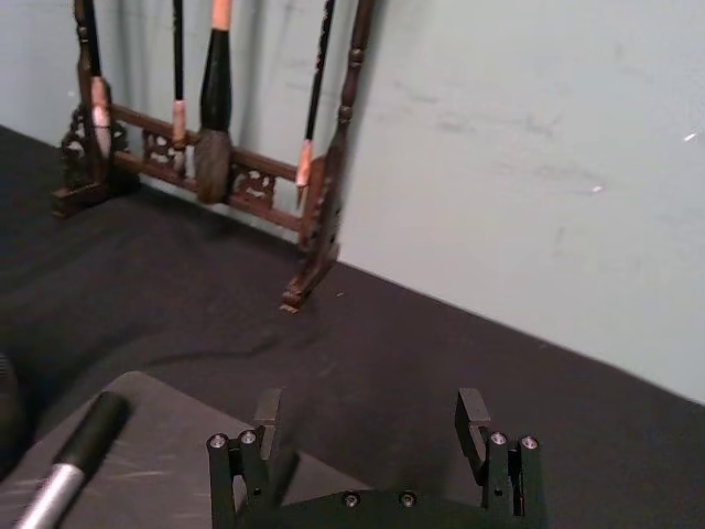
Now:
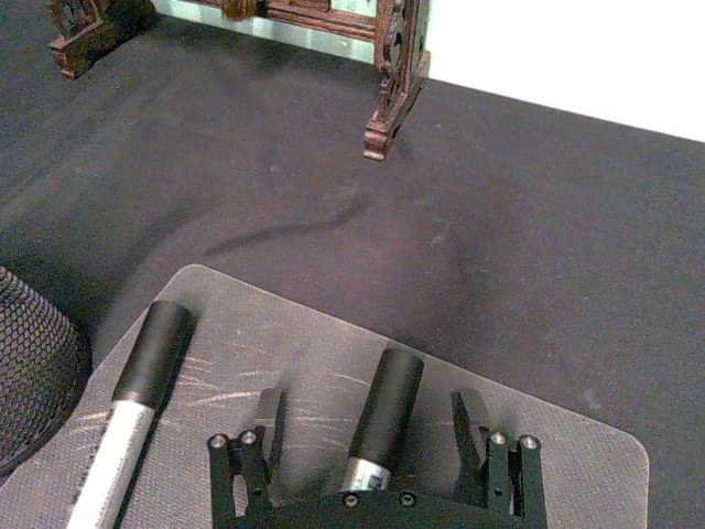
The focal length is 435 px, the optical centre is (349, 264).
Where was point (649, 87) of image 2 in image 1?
[476, 288]
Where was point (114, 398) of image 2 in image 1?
[54, 462]
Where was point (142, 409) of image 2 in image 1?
[77, 472]
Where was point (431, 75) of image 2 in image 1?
[339, 259]
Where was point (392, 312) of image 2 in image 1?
[283, 422]
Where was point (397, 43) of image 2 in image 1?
[313, 237]
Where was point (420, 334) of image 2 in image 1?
[301, 439]
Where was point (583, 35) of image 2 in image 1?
[434, 250]
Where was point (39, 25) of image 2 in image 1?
[45, 178]
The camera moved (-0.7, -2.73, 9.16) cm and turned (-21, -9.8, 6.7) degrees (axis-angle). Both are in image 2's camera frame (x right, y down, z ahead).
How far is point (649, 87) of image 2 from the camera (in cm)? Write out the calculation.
In image 1: (476, 288)
Lens distortion: small
Without the rotation = (476, 288) rotated by (21, 9.8, -6.7) degrees = (565, 97)
Shift in x = 565 - 649 = -84 px
Pixels from centre = 565 - 349 = 216 px
Depth = (focal length · move right - pixels from centre · move ahead) / shift = (435 · (-0.7) - 216 · 9.16) / (-84) = (-304.5 - 1978.56) / (-84) = -2283.06 / (-84) = 27.2 cm
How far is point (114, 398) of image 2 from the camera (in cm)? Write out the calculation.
In image 1: (54, 462)
Lens distortion: small
Without the rotation = (54, 462) rotated by (21, 9.8, -6.7) degrees = (185, 305)
Shift in y = 305 - 398 = -93 px
Pixels from centre = 305 - 264 = 41 px
Depth = (focal length · move down - pixels from centre · move ahead) / shift = (435 · (-2.73) - 41 · 9.16) / (-93) = (-1187.55 - 375.56) / (-93) = -1563.11 / (-93) = 16.8 cm
